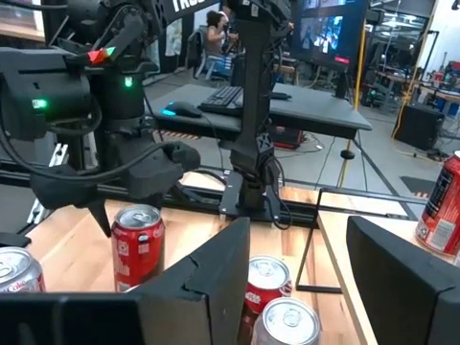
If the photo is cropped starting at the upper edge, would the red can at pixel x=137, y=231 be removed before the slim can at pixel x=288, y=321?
yes
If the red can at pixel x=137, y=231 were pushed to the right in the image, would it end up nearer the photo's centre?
yes
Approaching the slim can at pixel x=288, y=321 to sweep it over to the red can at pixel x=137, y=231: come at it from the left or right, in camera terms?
right
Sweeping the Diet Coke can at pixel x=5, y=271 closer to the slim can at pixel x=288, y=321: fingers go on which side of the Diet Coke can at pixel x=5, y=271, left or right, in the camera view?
left
